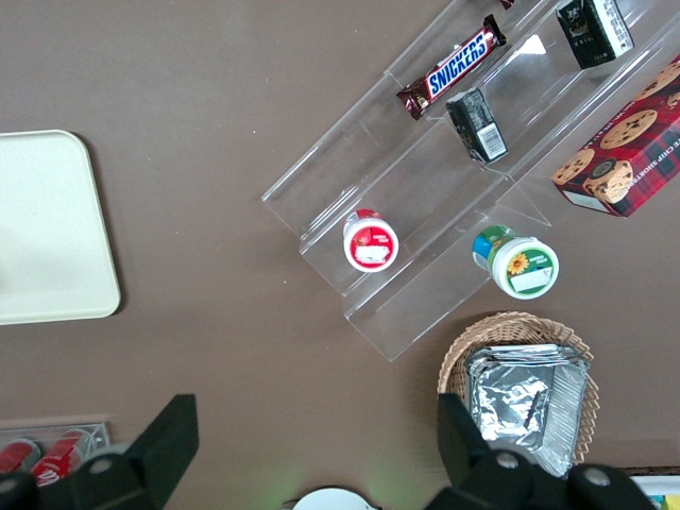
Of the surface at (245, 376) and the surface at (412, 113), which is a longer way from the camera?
The surface at (245, 376).
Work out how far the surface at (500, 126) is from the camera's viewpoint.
0.537 m.
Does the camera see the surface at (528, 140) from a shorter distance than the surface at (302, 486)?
Yep.
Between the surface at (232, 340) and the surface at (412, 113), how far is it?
0.399 m.
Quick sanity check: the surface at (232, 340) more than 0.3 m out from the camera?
Yep.
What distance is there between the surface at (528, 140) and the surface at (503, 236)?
0.209 m.
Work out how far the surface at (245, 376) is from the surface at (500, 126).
0.497 m.
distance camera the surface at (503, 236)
0.389 m.
